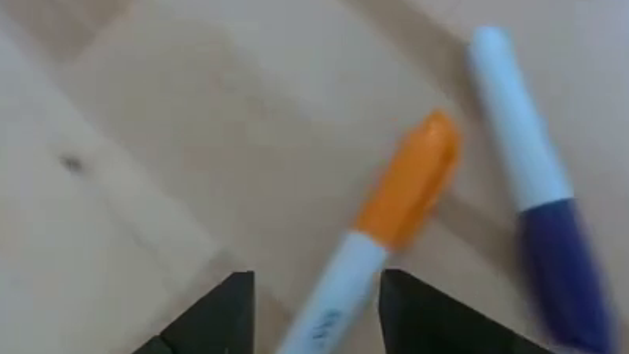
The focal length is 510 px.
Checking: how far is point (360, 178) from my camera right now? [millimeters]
140 millimetres
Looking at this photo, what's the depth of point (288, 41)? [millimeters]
151 millimetres
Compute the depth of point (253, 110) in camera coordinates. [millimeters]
146 millimetres
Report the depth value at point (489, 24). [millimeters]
151 millimetres
